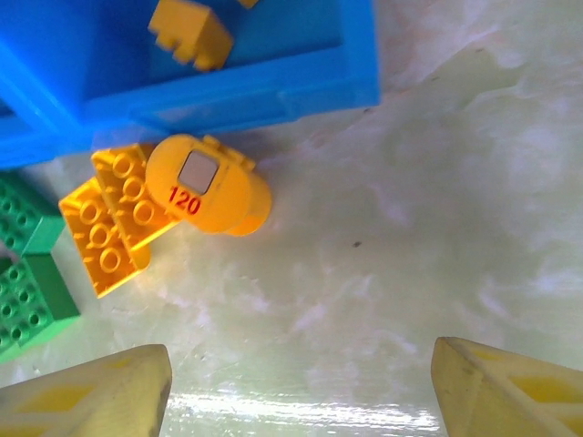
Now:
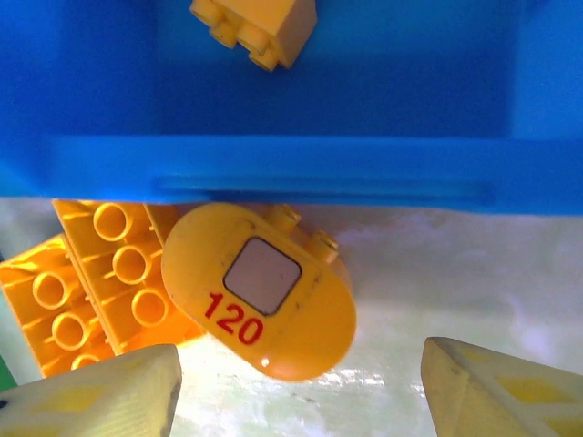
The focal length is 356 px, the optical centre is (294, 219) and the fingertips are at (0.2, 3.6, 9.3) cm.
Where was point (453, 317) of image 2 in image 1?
[338, 204]
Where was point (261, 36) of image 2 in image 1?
[191, 46]
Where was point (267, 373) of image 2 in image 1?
[203, 229]
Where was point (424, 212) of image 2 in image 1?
[308, 138]
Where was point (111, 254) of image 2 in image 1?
[122, 184]
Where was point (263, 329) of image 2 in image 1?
[200, 202]
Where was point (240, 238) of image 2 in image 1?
[186, 152]
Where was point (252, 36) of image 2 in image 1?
[187, 48]
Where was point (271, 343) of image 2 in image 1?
[205, 210]
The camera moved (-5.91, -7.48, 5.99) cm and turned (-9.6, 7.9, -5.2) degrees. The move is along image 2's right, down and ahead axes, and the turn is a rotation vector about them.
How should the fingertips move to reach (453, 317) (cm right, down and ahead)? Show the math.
Same point in image 1: (338, 204)
Lens distortion: small
With the camera's turn undone = (338, 204) rotated by (9.6, -7.9, 5.2) degrees = (293, 145)
Parallax in y = 145 − 317 = -172 px
Pixels from centre = 145 − 219 = -74 px
Depth = (focal length × move down − pixels from centre × move ahead) ÷ parallax = (356 × (-7.48) − (-74) × 5.99) ÷ (-172) = (-2662.88 − (-443.26)) ÷ (-172) = -2219.62 ÷ (-172) = 12.9 cm
Right of the camera = (x − centre x) × depth ÷ focal length = (453 − 294) × 12.9 ÷ 356 = 5.8 cm
Down from the camera = (y − centre y) × depth ÷ focal length = (317 − 219) × 12.9 ÷ 356 = 3.6 cm
Offset = (right, down, depth) − fingertips = (5.8, 3.6, 12.9) − (0.2, 3.6, 9.3) = (5.6, 0.0, 3.6) cm
Between the fingers? no
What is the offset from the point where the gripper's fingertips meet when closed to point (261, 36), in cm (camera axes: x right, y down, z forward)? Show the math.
Same point in image 1: (191, 46)
Lens distortion: small
With the camera's turn undone = (191, 46) rotated by (9.6, -7.9, 5.2) degrees = (142, -60)
Parallax in x = 142 − 261 = -119 px
Pixels from centre = 142 − 294 = -152 px
Depth = (focal length × move right − pixels from centre × move ahead) ÷ parallax = (356 × (-5.91) − (-152) × 5.99) ÷ (-119) = (-2103.96 − (-910.48)) ÷ (-119) = -1193.48 ÷ (-119) = 10.0 cm
Right of the camera = (x − centre x) × depth ÷ focal length = (261 − 294) × 10.0 ÷ 356 = -0.9 cm
Down from the camera = (y − centre y) × depth ÷ focal length = (36 − 219) × 10.0 ÷ 356 = -5.1 cm
Offset = (right, down, depth) − fingertips = (-0.9, -5.1, 10.0) − (0.2, 3.6, 9.3) = (-1.1, -8.7, 0.7) cm
Between the fingers? no
